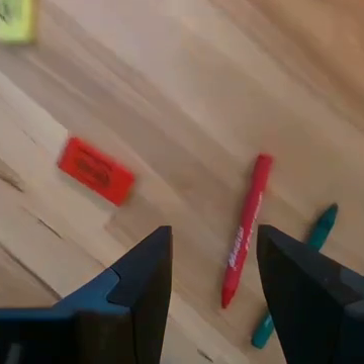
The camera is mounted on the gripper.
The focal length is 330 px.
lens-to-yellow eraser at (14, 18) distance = 7.6 inches
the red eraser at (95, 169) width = 0.9 inches
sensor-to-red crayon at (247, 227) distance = 6.9 inches
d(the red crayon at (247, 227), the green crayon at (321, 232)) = 1.5 inches
